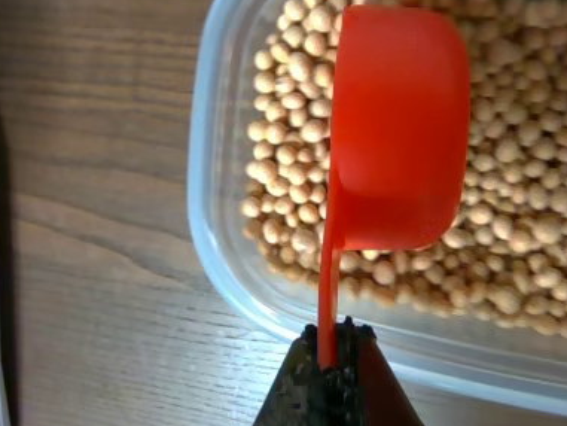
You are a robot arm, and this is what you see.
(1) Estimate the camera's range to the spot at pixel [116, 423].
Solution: ~25.7cm.
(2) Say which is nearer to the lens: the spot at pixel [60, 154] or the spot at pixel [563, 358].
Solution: The spot at pixel [563, 358].
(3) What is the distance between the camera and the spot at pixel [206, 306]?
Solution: ~22.8cm.
